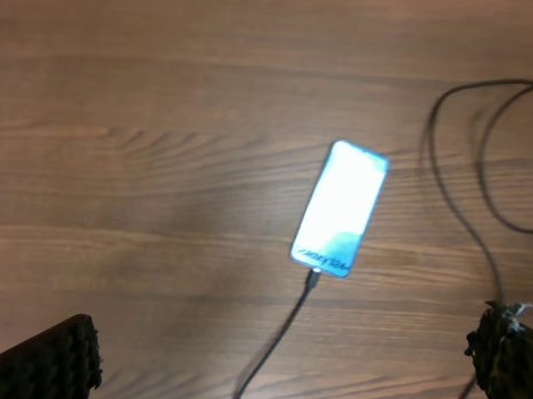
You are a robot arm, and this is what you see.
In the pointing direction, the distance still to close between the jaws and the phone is 330 mm.
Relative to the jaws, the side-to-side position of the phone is 76 mm to the right.
